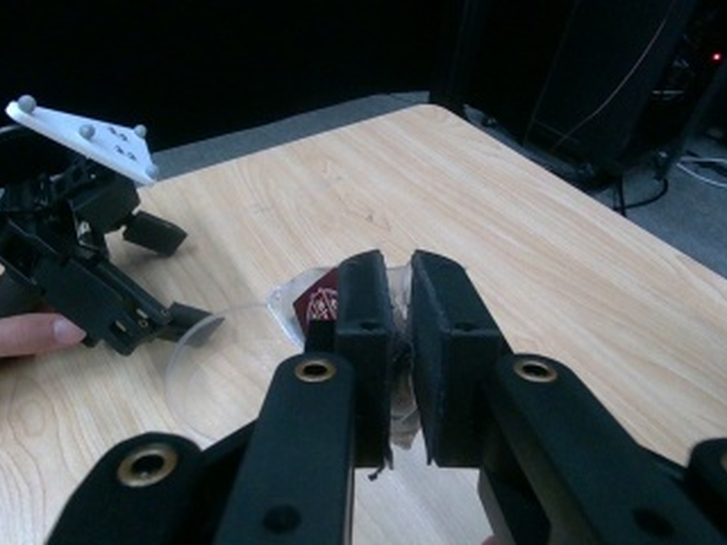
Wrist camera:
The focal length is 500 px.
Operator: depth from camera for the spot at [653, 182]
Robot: 163.4 cm.
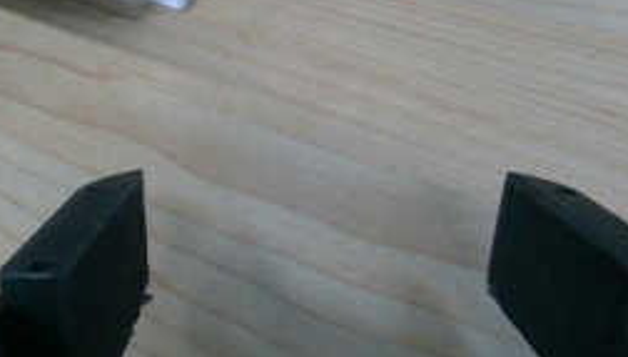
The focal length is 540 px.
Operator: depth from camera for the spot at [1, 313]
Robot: 6.3 cm.
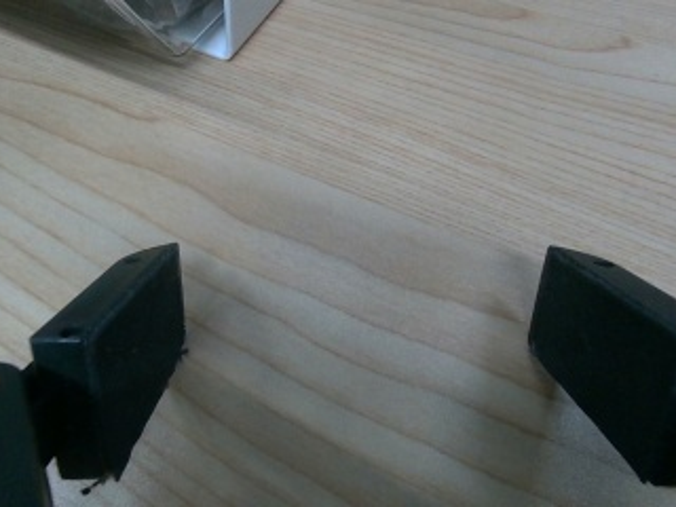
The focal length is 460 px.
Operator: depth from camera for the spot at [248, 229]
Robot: 11.5 cm.
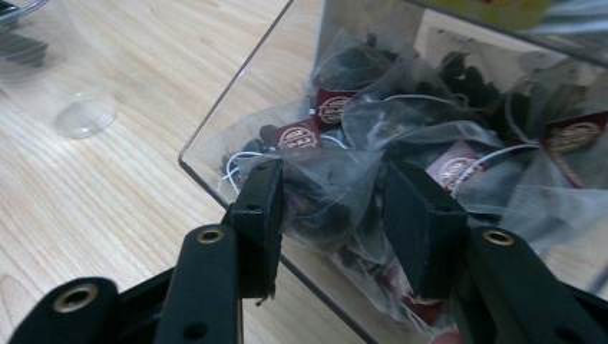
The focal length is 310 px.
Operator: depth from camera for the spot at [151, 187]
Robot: 20.8 cm.
